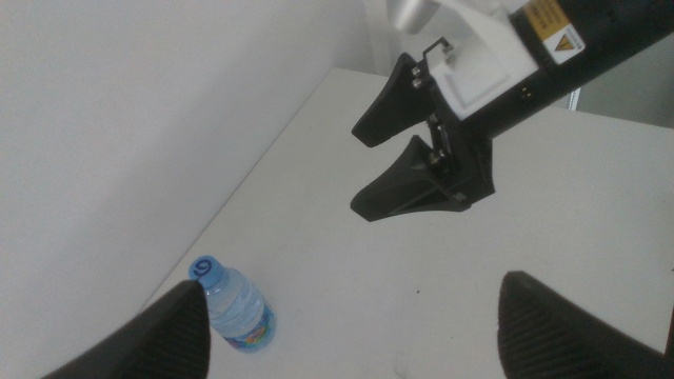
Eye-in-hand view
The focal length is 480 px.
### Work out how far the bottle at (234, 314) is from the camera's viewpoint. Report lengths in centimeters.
Its depth is about 50.7cm.

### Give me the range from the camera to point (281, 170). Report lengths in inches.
I'd estimate 31.0in.

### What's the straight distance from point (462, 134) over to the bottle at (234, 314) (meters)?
Roughly 0.347m.

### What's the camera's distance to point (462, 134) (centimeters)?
Estimated at 25.8cm.

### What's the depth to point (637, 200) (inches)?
Somewhere near 23.9in.

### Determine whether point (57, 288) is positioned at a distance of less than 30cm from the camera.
No.

